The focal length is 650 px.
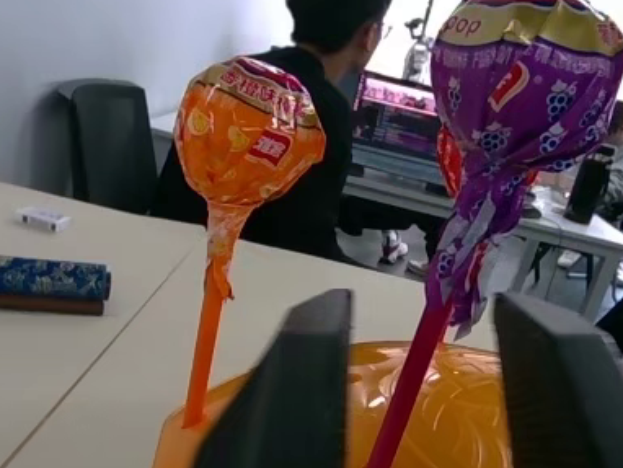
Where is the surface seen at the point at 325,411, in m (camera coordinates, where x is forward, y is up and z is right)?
(0.068, -0.019, 0.001)

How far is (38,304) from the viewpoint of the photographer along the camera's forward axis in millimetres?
605

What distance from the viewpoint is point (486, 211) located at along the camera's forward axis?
119 mm

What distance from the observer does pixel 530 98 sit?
110 mm

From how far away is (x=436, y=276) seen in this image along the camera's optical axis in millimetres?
127

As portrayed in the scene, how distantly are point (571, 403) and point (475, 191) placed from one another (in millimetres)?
60

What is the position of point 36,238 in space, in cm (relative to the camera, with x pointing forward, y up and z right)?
(76.9, -0.7, -31.2)

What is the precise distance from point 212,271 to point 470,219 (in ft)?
0.454

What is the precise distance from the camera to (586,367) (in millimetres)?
70

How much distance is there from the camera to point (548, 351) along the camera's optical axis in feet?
0.243

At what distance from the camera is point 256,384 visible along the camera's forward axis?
0.241 ft

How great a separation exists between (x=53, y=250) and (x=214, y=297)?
55.7cm

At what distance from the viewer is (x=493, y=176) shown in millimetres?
117

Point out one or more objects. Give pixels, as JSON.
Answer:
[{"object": "person", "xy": [328, 90]}]
